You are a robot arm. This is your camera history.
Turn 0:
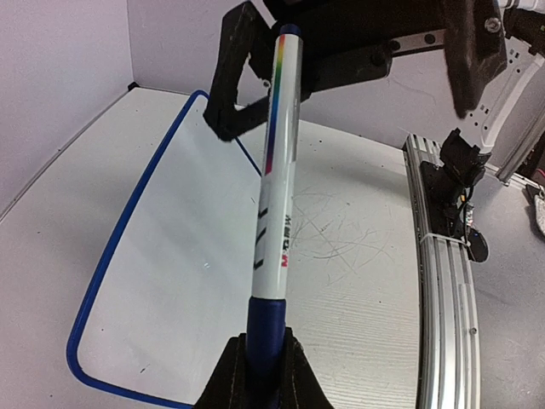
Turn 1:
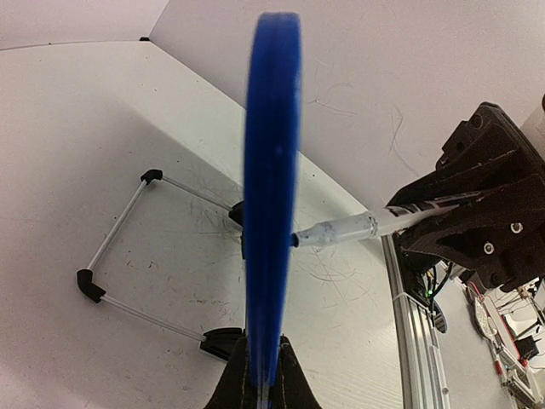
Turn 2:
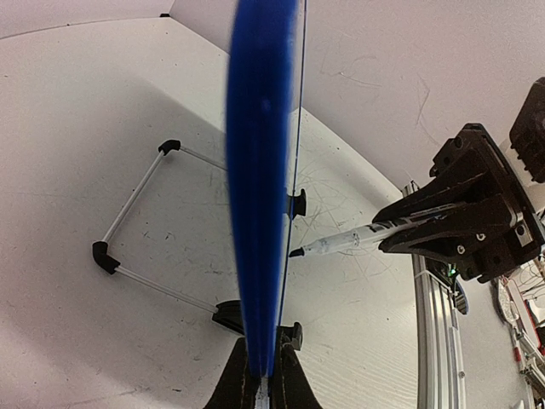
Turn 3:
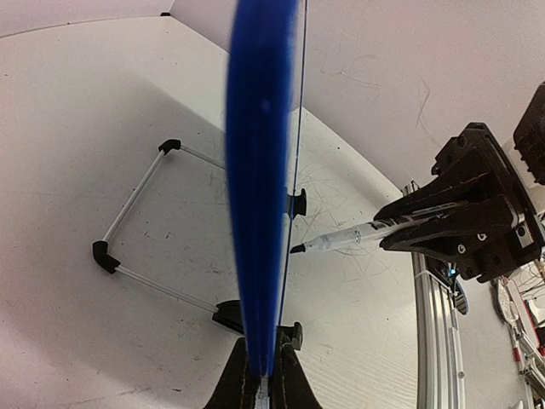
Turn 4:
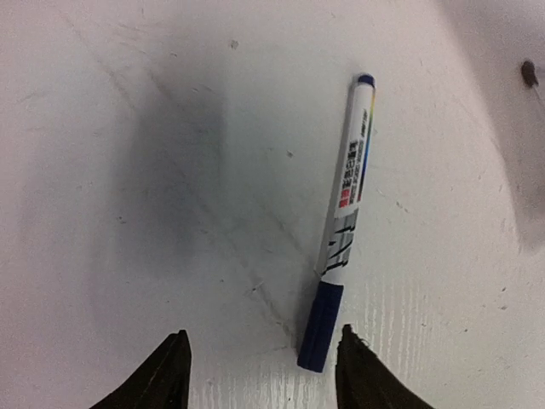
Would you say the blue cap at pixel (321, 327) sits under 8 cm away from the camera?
nope
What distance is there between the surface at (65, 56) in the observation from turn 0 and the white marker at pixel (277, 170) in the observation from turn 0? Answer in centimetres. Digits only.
62.0
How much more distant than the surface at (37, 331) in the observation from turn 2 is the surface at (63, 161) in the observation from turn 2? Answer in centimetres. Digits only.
8.4
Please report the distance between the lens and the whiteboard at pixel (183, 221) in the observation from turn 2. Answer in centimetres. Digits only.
24.8
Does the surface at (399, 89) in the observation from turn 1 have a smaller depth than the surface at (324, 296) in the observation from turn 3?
nope
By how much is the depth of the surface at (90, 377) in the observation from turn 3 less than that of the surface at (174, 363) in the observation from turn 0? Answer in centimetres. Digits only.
5.2
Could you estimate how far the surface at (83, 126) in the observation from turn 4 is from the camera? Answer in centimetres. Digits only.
12.0
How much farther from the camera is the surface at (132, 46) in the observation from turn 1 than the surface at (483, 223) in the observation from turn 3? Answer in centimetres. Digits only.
38.8
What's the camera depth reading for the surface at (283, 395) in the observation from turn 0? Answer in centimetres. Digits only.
6.0
